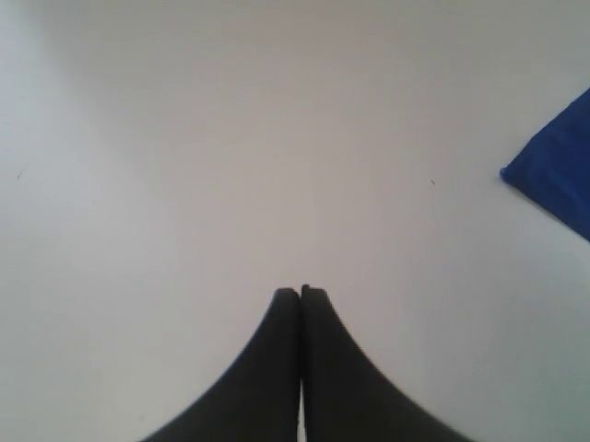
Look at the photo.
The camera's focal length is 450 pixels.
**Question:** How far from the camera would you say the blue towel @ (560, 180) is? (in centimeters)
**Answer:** 37.4

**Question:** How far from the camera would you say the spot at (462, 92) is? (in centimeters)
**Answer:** 44.2

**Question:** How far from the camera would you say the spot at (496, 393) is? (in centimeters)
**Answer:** 29.3

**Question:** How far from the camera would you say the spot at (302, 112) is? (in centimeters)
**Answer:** 44.5

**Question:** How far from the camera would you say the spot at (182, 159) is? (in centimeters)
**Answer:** 42.1

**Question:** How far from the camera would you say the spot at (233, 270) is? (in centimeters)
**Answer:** 35.3

